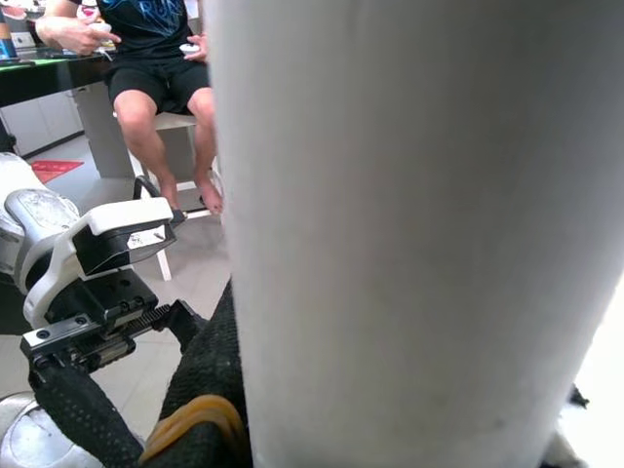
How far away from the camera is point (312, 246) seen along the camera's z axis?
4.9 cm

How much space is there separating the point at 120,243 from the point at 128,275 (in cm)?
4.2

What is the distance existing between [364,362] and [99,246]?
0.603ft

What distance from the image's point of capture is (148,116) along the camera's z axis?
1134 mm

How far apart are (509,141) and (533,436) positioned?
0.046 m

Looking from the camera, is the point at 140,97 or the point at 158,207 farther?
the point at 140,97

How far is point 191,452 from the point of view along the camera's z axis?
6.0cm

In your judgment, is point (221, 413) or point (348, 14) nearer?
point (348, 14)

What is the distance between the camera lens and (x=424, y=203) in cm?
4.4

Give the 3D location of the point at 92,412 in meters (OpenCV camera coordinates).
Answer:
(-0.096, 0.081, 0.172)

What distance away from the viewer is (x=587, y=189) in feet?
0.141

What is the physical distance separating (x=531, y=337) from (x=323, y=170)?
34 millimetres

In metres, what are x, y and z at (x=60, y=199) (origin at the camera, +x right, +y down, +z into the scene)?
(-0.168, -0.020, 0.262)

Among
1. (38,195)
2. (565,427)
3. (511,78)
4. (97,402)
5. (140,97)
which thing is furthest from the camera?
(140,97)

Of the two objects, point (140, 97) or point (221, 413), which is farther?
point (140, 97)

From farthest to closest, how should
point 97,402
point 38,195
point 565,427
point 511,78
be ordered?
point 38,195, point 97,402, point 565,427, point 511,78

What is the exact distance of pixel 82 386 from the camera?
17.9 cm

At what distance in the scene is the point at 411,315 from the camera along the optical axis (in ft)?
0.161

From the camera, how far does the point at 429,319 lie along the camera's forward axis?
49mm

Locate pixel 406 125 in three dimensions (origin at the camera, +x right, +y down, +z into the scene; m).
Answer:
(0.010, -0.011, 0.041)

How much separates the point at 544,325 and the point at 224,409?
0.050m

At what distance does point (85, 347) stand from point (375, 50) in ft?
0.720

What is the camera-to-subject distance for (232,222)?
56 mm
